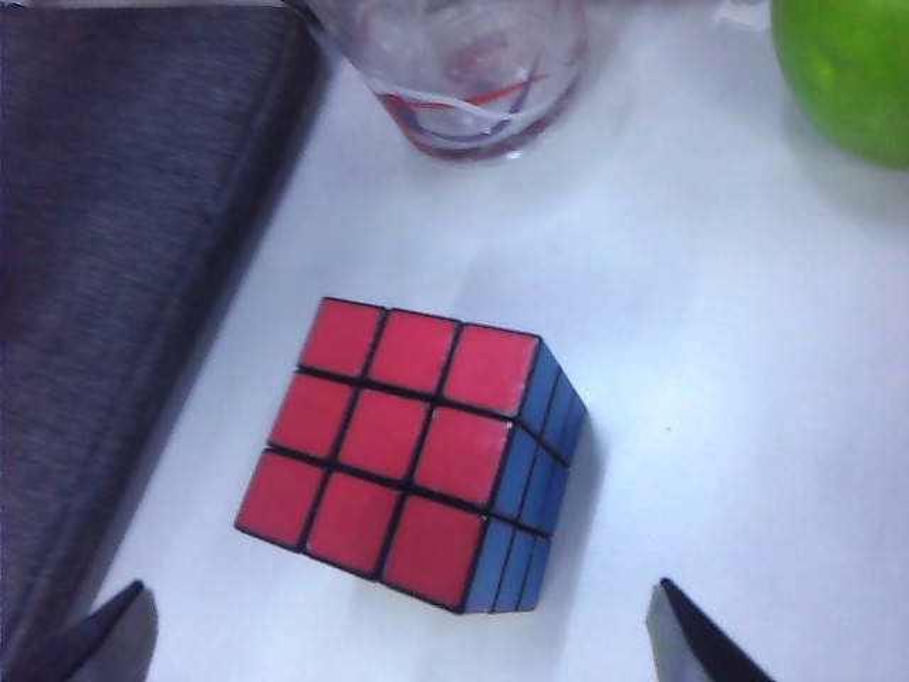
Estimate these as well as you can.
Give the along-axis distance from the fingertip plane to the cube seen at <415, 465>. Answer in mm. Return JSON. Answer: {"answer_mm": 37}
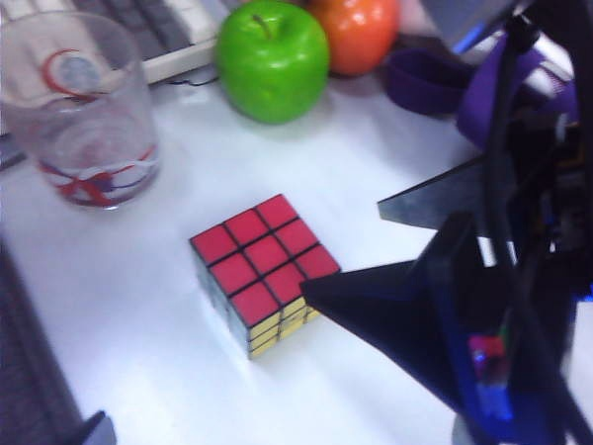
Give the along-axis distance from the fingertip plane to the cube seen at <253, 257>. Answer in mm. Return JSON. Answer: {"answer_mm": 128}
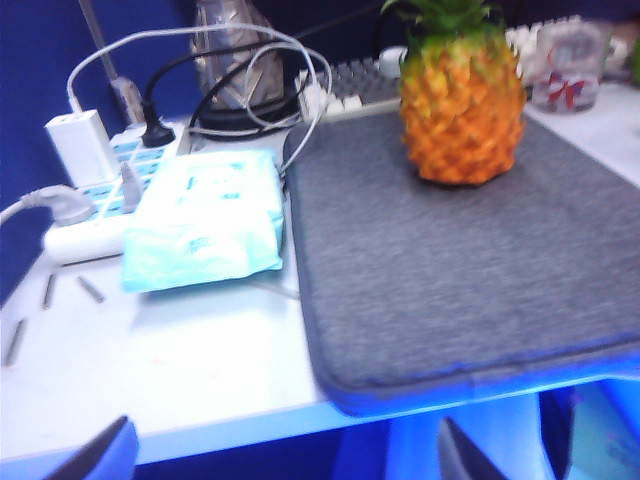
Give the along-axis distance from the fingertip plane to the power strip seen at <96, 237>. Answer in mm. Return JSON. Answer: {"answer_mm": 290}
